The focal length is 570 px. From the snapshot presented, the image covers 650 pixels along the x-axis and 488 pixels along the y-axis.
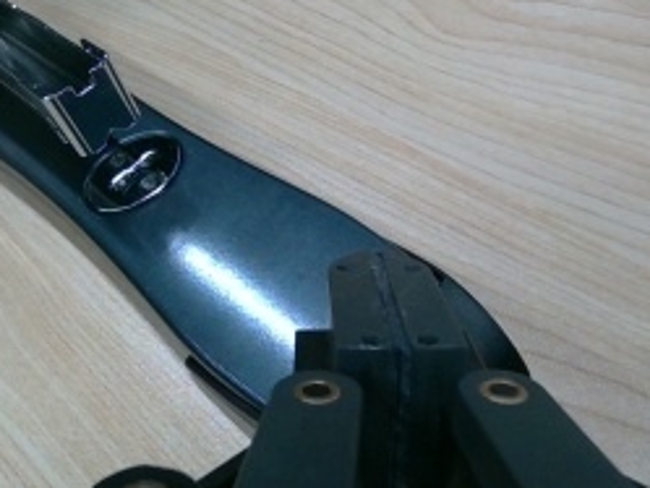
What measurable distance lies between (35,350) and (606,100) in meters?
0.168

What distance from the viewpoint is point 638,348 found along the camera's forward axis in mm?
120

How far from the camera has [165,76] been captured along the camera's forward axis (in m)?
0.198

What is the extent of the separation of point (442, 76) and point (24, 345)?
14.1 centimetres

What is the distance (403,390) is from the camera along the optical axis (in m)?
0.072

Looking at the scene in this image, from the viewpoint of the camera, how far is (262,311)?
122mm

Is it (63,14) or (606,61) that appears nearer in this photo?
(606,61)

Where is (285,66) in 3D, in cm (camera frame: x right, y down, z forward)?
(-1.3, -5.9, 19.1)

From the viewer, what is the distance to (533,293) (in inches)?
5.14

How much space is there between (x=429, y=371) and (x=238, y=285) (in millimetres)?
65

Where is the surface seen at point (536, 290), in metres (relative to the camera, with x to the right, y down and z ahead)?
(0.049, 0.011, 0.131)

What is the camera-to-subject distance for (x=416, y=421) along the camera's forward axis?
0.237 ft

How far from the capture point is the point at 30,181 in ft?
0.517

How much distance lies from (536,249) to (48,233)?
0.439 feet

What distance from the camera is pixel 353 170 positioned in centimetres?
16.0

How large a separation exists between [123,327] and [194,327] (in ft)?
0.096

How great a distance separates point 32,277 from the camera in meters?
0.155

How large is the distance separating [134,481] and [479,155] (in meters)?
0.127

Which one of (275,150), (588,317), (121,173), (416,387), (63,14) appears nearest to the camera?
(416,387)

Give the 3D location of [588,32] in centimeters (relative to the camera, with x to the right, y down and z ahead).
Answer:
(8.2, -6.6, 17.8)

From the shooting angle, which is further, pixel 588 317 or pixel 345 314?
pixel 588 317

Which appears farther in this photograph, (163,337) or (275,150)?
(275,150)

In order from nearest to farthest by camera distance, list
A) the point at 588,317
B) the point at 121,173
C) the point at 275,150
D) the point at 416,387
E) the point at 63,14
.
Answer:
the point at 416,387
the point at 588,317
the point at 121,173
the point at 275,150
the point at 63,14
